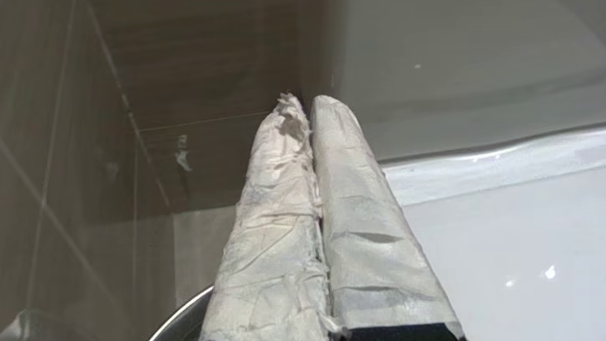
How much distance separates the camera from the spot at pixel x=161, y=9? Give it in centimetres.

73.5 cm

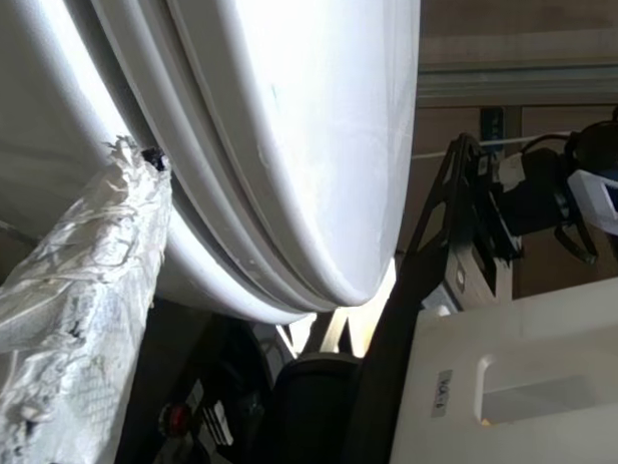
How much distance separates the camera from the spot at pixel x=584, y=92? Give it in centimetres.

118.6 cm

